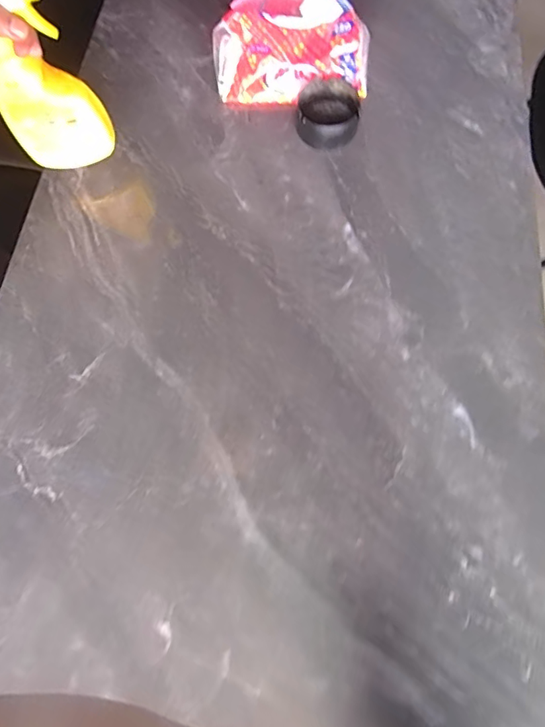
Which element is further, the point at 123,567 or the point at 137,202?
the point at 137,202

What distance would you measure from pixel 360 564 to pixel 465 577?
3.63 inches

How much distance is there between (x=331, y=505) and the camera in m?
0.506

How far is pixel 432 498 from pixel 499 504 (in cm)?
6.1

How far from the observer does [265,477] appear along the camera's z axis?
51.3 centimetres

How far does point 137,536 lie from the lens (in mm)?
511

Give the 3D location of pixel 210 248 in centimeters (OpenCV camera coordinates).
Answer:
(-7.3, -14.1, 54.8)

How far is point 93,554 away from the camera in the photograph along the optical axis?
510mm

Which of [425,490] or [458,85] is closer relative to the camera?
[425,490]

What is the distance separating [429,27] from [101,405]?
63.9 cm

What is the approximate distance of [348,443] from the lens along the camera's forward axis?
20.08 inches

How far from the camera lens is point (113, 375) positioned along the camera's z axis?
532 mm

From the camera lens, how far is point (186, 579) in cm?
50.5

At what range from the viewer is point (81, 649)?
1.634 ft

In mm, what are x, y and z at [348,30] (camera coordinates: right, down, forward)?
(89, -397, 492)

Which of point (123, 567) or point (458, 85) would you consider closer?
point (123, 567)

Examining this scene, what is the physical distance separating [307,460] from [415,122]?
16.48 inches

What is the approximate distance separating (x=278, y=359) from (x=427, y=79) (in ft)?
1.358

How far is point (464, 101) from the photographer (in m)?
0.557

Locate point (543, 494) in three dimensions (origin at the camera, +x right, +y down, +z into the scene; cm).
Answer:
(24.9, 10.7, 49.4)

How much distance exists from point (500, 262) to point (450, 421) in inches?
7.11
